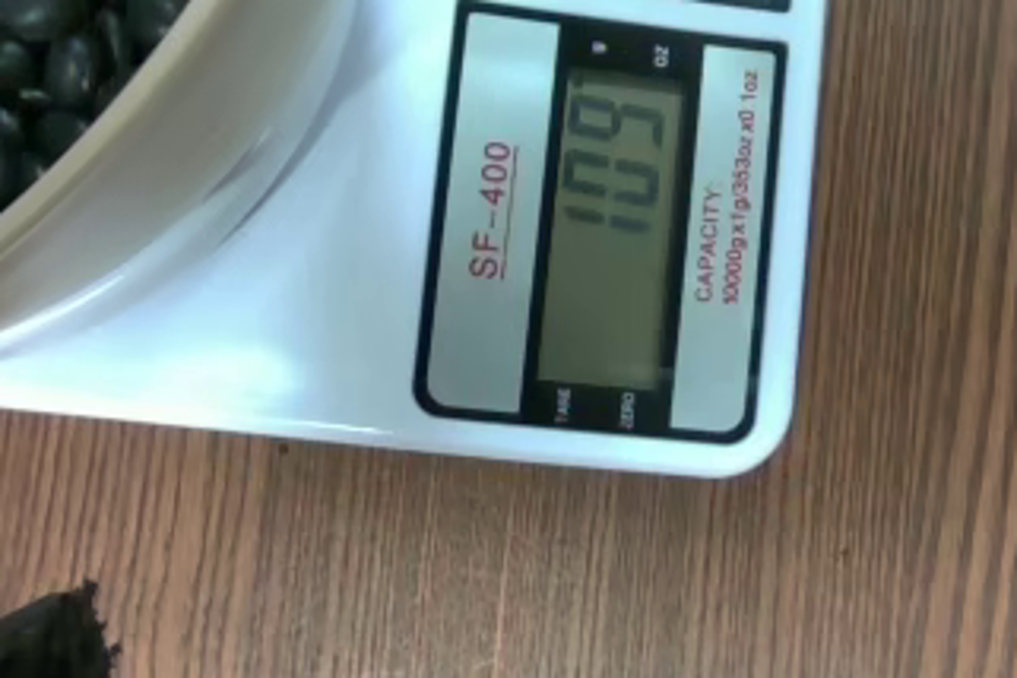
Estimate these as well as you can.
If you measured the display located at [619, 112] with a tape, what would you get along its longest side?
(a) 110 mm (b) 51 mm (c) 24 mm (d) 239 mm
b
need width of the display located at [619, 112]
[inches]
0.7 in
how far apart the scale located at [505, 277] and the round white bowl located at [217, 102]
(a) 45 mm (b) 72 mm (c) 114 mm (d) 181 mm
b
